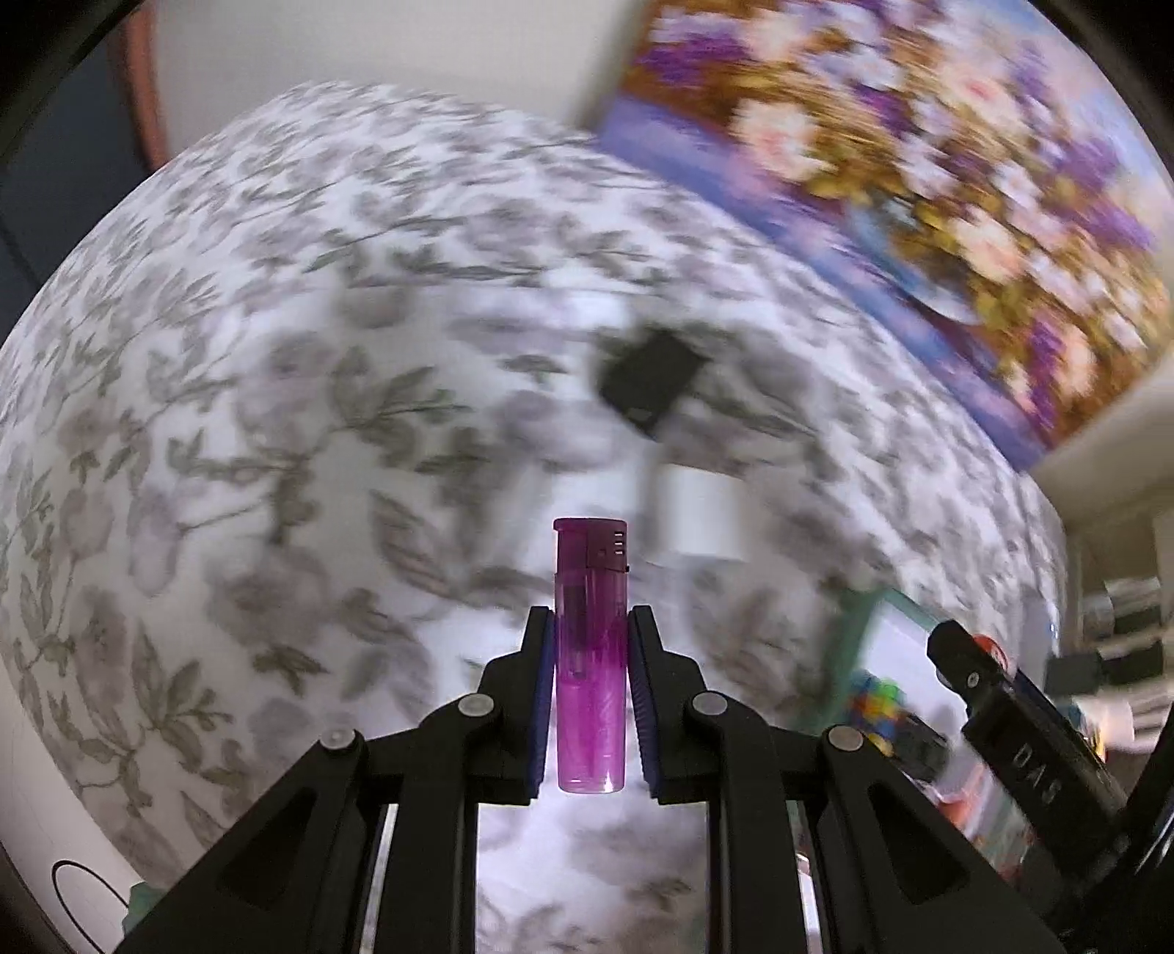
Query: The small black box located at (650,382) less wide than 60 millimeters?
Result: yes
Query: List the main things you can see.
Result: lighter, black gripper, floral cloth, flower painting, dark block, white block, tray of colourful items
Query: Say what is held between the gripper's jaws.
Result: a purple lighter
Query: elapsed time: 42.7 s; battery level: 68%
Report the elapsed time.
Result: The elapsed time is 42.7 s.
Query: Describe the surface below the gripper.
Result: white cloth with grey floral print
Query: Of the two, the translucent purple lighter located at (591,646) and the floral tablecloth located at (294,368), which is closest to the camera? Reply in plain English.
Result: The translucent purple lighter is nearer.
